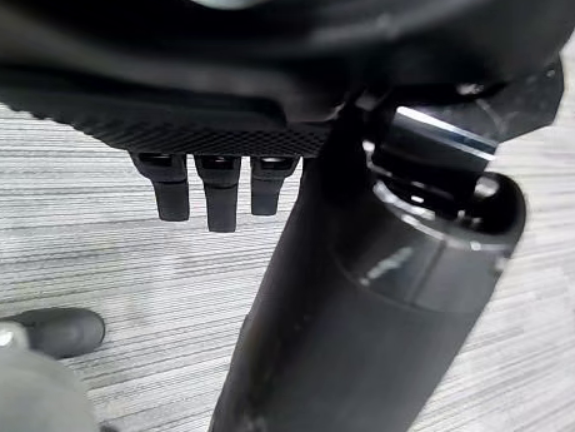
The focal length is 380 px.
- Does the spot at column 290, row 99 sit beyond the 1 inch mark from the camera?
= Yes
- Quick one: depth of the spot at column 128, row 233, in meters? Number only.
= 0.538
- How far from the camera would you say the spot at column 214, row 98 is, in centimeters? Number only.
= 6.3
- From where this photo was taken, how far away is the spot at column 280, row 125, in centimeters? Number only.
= 7.5
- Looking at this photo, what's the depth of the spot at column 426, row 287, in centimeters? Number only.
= 5.6
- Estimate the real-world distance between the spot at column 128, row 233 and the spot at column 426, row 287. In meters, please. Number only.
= 0.544
